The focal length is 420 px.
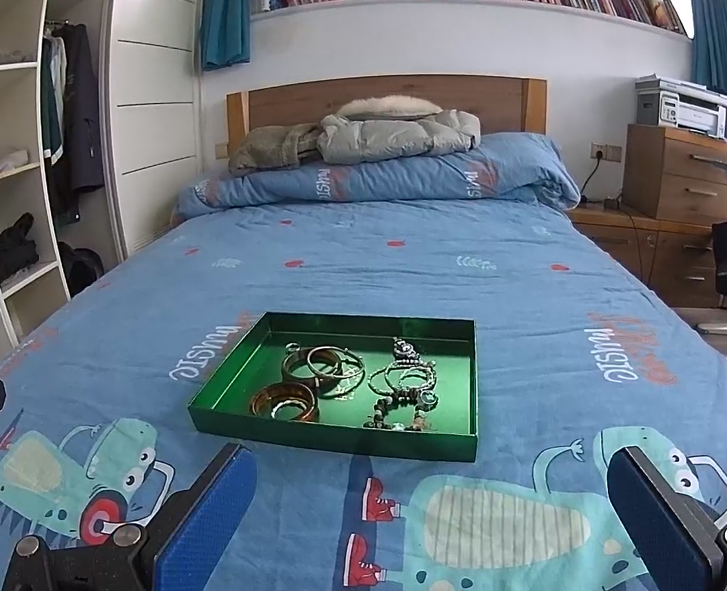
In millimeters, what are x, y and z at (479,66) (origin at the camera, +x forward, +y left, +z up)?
(1721, -511, 1114)

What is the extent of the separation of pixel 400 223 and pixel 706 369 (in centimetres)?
90.9

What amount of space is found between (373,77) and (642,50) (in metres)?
1.392

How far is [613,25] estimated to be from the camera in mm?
1483

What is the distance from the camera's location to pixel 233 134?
1.984 metres

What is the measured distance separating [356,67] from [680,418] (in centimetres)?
198.3

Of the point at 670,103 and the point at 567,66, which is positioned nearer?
the point at 670,103

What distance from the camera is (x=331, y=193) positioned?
1503mm

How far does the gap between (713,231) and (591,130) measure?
2.561 feet

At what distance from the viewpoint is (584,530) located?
0.852ft

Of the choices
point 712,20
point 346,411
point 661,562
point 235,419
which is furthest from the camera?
point 712,20

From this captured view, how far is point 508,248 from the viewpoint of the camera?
3.093ft

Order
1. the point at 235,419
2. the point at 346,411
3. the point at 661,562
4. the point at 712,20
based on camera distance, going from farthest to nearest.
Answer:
1. the point at 712,20
2. the point at 346,411
3. the point at 235,419
4. the point at 661,562

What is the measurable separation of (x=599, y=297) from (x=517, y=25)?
1652mm

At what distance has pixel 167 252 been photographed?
1.133 meters

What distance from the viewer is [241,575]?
26.5cm

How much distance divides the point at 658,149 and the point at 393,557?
1.886 meters

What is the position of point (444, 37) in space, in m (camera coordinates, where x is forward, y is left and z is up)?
(1.698, -0.336, 1.254)

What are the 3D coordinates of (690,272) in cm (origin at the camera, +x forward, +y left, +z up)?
(150.1, -151.3, 14.0)

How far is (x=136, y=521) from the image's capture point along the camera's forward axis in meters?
0.312

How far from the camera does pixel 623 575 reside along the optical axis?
21.2cm

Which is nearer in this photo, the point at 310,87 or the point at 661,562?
the point at 661,562

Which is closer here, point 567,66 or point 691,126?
point 691,126
